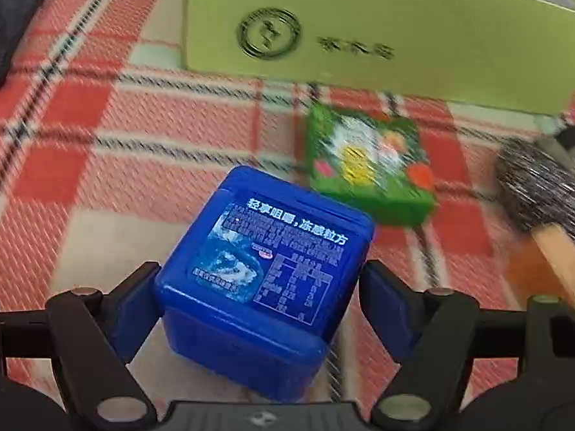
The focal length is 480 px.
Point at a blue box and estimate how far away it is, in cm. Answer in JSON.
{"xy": [256, 285], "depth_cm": 12.1}
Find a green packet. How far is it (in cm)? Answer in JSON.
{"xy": [370, 163], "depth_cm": 22.1}
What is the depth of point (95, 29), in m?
0.289
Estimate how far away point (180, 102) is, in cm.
25.6
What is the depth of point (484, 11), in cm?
24.4
